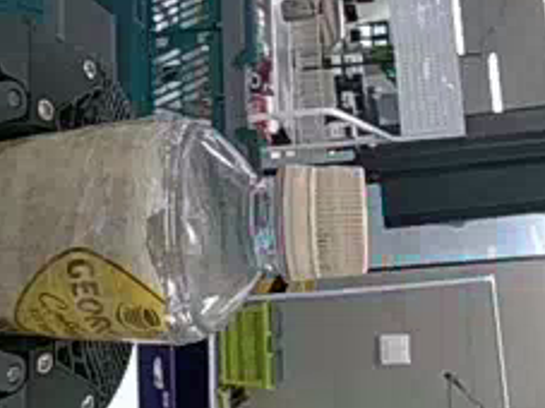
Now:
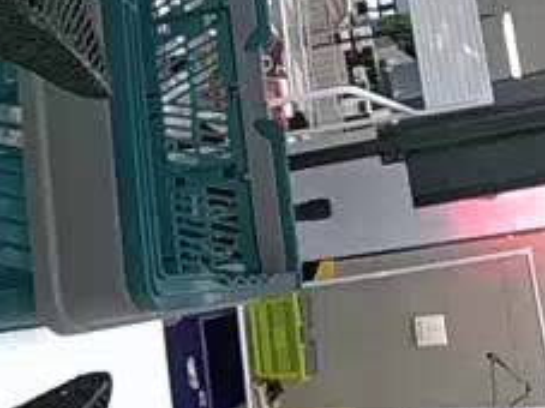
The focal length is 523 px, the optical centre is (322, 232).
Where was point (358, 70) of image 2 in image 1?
[347, 95]
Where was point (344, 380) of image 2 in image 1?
[308, 393]
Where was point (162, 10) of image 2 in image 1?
[160, 25]
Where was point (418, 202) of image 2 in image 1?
[390, 223]
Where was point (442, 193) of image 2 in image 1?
[413, 215]
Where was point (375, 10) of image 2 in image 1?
[368, 39]
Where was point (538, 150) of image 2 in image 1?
[504, 182]
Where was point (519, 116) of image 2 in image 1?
[488, 149]
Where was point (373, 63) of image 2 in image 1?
[362, 90]
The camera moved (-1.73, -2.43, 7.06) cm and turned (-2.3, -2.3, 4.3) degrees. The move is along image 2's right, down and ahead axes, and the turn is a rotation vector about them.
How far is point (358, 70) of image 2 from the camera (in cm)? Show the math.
Same point in image 1: (347, 95)
Lens distortion: small
With the camera's turn undone = (347, 95) rotated by (2.3, 2.3, -4.3) degrees = (357, 70)
Shift in x = 357 - 358 = -1 px, too small to triangulate
Depth ~ 890.8 cm
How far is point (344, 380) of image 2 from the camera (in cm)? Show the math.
Same point in image 1: (308, 393)
Lens distortion: small
With the camera's turn undone = (308, 393) rotated by (2.3, 2.3, -4.3) degrees = (340, 370)
Shift in y = 370 - 380 = -10 px
Pixels from centre = 370 - 232 = 138 px
Depth = (focal length * move down - pixels from centre * move ahead) / shift = (523 * (-2.43) - 138 * 7.06) / (-10) = (-1270.89 - 974.28) / (-10) = -2245.17 / (-10) = 224.5 cm
